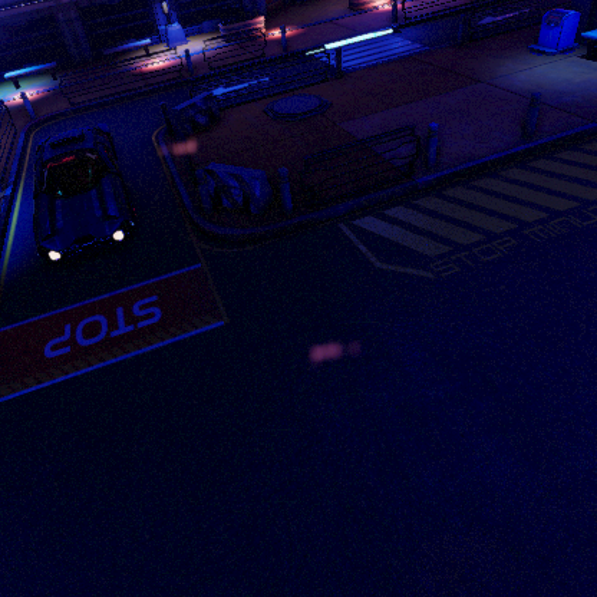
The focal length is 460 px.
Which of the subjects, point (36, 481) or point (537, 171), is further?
point (537, 171)

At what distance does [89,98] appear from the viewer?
17588mm

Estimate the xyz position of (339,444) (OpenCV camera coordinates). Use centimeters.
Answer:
(49, 183, 641)

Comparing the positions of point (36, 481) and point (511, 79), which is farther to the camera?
point (511, 79)

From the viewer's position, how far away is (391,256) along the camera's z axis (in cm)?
899

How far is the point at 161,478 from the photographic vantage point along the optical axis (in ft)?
20.4

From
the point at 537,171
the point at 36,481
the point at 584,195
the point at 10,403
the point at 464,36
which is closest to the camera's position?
the point at 36,481

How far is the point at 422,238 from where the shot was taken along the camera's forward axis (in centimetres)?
928

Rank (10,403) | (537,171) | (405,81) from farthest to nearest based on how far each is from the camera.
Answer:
(405,81) → (537,171) → (10,403)

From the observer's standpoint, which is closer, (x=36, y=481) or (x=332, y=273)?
(x=36, y=481)

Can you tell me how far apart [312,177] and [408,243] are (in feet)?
10.4

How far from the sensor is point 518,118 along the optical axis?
12.2 meters

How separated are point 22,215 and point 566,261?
12.4 m

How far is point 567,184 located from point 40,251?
11.1 metres

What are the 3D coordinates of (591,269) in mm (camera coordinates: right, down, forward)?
(4857, -580, 8338)

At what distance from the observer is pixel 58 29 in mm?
21043

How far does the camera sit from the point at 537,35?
16.9 meters

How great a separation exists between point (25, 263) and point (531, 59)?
1651cm

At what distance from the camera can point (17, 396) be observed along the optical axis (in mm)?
7260

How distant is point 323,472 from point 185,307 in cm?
383

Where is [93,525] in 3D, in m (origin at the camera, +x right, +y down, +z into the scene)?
(-2.55, 2.75, 5.83)

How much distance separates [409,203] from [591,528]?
6.46 meters

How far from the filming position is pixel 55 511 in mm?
5975
